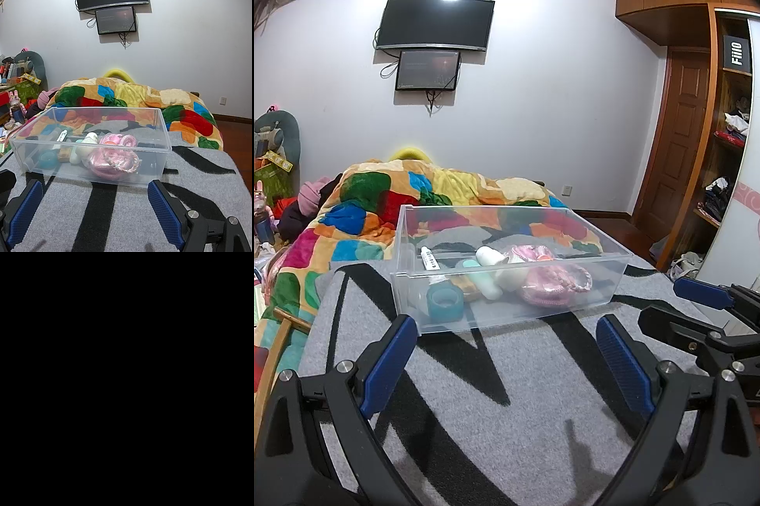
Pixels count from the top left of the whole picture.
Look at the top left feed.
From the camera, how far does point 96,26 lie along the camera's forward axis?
143.3 cm

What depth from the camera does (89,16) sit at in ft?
4.504

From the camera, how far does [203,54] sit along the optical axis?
4.756 ft

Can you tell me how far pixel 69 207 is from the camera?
0.187m

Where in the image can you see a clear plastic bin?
[163, 161]

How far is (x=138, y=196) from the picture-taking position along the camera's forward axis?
211 millimetres

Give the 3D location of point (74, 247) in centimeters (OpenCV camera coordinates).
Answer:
(-5.3, 14.0, 13.2)

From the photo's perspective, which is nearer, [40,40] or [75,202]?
[75,202]

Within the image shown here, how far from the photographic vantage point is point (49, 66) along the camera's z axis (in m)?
1.677

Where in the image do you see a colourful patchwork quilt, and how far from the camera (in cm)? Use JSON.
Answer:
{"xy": [186, 105], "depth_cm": 75.4}

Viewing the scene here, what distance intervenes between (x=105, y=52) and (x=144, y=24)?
1.778ft

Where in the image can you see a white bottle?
(89, 139)

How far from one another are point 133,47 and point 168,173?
5.153 feet

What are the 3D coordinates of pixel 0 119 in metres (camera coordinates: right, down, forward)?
(-1.011, -0.082, 0.978)

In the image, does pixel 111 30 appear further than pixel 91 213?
Yes

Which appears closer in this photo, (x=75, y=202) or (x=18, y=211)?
(x=18, y=211)

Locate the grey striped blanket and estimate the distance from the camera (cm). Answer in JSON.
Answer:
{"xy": [211, 189], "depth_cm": 21.2}

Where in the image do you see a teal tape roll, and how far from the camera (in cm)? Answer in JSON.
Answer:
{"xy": [48, 160], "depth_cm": 22.3}

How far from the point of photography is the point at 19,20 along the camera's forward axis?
133.8cm

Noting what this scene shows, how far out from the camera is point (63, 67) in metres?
1.682

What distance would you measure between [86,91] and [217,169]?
0.691 meters

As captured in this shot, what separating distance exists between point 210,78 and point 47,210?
191.0cm
